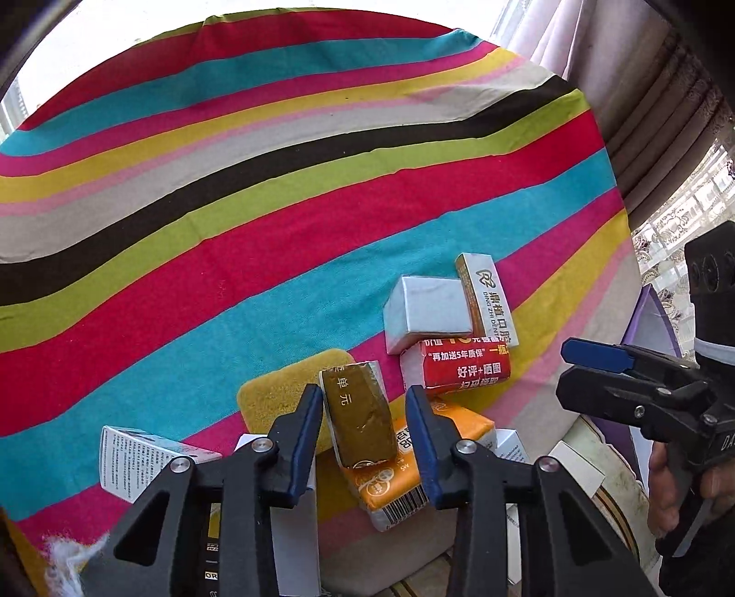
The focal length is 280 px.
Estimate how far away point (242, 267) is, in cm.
19.1
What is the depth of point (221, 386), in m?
0.16
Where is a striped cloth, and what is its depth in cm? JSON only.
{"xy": [215, 210], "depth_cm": 20.6}
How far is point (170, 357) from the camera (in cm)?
15.8
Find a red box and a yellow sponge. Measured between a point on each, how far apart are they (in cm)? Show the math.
Red box: at (455, 363), depth ≈ 14.4 cm
Yellow sponge: at (271, 394), depth ≈ 13.3 cm
Difference in the image plane ≈ 9.6 cm
Depth difference = 14.4 - 13.3 = 1.1 cm
Distance = sqrt(difference in the image plane^2 + depth difference^2) = sqrt(9.6^2 + 1.1^2) = 9.7 cm
